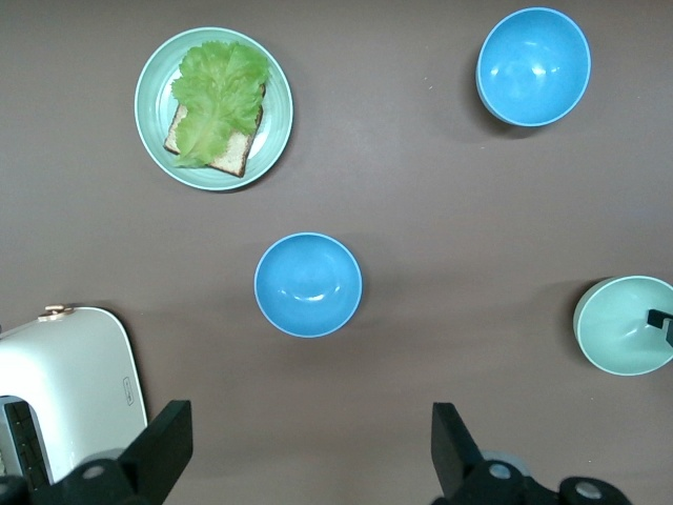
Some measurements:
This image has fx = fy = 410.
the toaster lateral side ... left
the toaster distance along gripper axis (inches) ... 10.3
